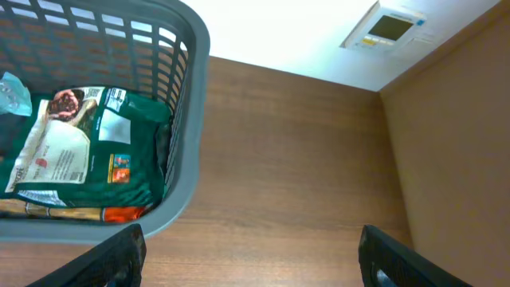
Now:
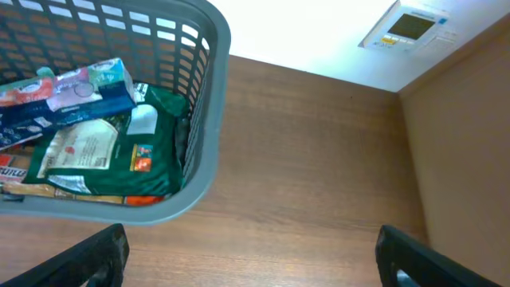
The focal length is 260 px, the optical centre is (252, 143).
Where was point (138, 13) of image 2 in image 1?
[111, 16]
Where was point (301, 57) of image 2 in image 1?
[283, 57]
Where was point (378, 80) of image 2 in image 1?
[359, 80]
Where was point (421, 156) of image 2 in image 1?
[402, 154]
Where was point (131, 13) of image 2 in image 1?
[103, 15]
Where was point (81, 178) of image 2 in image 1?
[54, 192]
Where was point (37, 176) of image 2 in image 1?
[6, 190]
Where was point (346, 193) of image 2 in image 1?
[330, 193]
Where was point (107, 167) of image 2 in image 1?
[83, 181]
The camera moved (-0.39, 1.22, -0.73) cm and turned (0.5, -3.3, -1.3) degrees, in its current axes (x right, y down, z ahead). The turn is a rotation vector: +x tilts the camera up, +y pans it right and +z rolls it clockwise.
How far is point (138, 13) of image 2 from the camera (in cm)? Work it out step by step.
In image 1: (111, 16)
Lens distortion: small
Corrected for the turn = (111, 16) rotated by (-0.5, 3.3, 1.3) degrees = (133, 19)
Shift in y = 19 - 13 = 6 px, too small to triangulate
Depth by eye ≈ 36.1 cm
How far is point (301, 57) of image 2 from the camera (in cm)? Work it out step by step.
In image 1: (283, 57)
Lens distortion: small
Corrected for the turn = (283, 57) rotated by (-0.5, 3.3, 1.3) degrees = (300, 60)
Shift in y = 60 - 57 = 3 px, too small to triangulate
Depth by eye ≈ 68.1 cm
